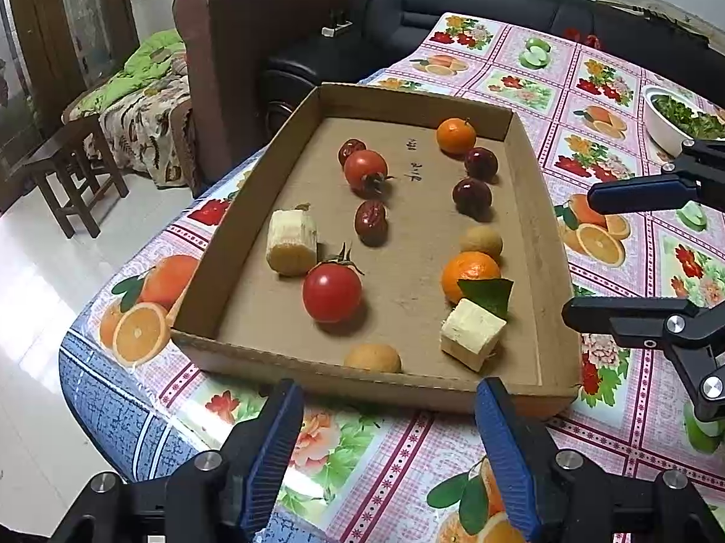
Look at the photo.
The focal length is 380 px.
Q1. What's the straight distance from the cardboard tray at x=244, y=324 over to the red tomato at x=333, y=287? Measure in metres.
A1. 0.06 metres

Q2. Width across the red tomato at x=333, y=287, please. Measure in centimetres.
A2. 3 centimetres

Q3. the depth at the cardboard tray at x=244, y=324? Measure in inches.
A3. 8 inches

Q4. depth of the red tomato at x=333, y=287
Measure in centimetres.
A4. 20 centimetres

